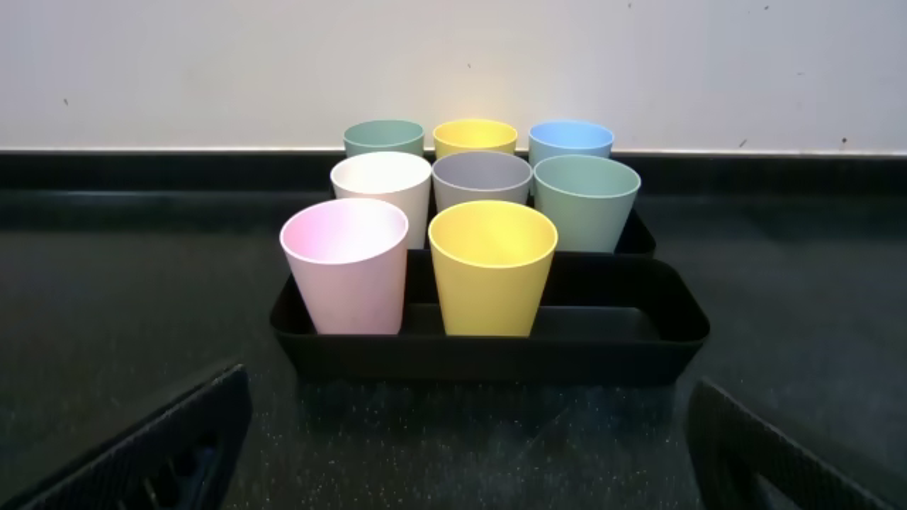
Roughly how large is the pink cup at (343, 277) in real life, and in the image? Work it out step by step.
Actual size: about 8.3 cm
Edges: (343, 199), (343, 333)
Size in the image = 333 - 199 = 134 px
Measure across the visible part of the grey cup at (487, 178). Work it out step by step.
Actual size: about 7.4 cm
Edges: (434, 183), (532, 174)
Size in the image = sqrt((532 - 434)^2 + (183 - 174)^2) = 98 px
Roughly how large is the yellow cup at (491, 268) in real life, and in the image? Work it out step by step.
Actual size: about 8.4 cm
Edges: (490, 334), (493, 201)
Size in the image = sqrt((493 - 490)^2 + (334 - 201)^2) = 133 px
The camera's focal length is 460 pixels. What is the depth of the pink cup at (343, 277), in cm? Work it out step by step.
Depth = focal length * actual size / size in the image = 460 * 8.3 / 134 = 28.5 cm
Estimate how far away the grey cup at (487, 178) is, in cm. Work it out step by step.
Depth = focal length * actual size / size in the image = 460 * 7.4 / 98 = 34.7 cm
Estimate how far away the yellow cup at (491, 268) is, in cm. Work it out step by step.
Depth = focal length * actual size / size in the image = 460 * 8.4 / 133 = 29.1 cm
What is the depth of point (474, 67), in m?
0.44
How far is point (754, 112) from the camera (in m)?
0.45
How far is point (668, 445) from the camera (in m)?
0.25
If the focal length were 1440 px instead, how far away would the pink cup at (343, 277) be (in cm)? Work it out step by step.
Depth = focal length * actual size / size in the image = 1440 * 8.3 / 134 = 89.2 cm
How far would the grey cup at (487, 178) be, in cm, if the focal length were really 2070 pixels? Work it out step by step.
Depth = focal length * actual size / size in the image = 2070 * 7.4 / 98 = 156.3 cm
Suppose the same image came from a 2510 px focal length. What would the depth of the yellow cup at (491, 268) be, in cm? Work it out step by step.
Depth = focal length * actual size / size in the image = 2510 * 8.4 / 133 = 158.5 cm
